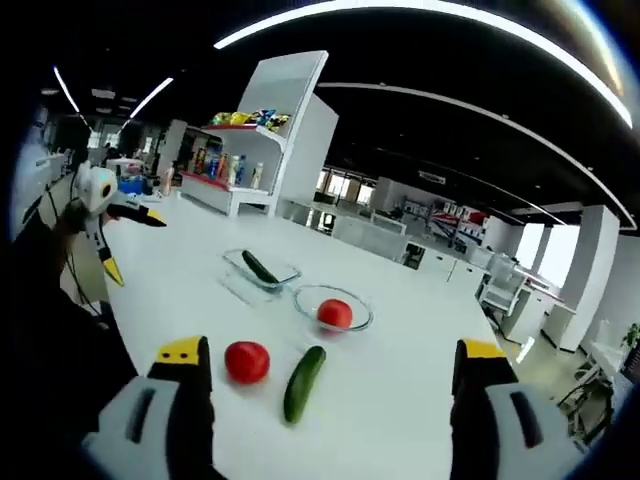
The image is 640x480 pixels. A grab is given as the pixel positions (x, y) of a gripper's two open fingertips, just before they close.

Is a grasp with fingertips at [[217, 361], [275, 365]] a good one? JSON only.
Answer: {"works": true}

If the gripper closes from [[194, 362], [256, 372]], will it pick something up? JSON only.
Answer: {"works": false, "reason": "finger_hits_object"}

